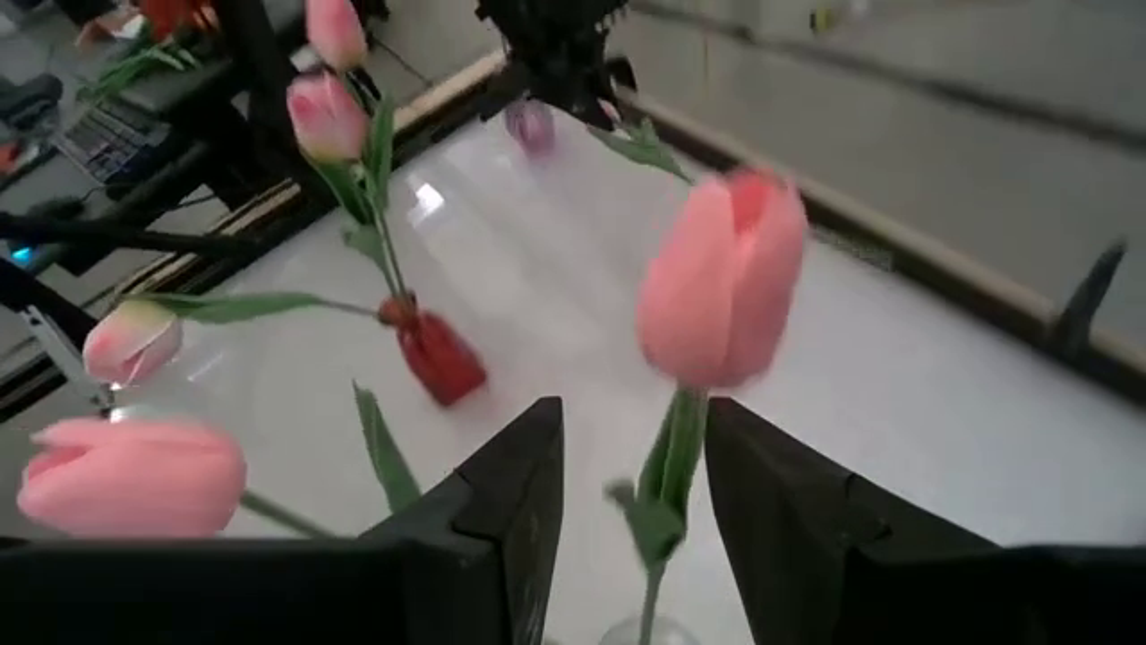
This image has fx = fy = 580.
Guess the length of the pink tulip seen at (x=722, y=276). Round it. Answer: I'd put the pink tulip seen at (x=722, y=276) at 5 centimetres.
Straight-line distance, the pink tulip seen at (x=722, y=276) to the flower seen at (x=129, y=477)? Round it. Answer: It's about 15 centimetres.
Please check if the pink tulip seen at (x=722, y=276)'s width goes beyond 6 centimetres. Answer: no
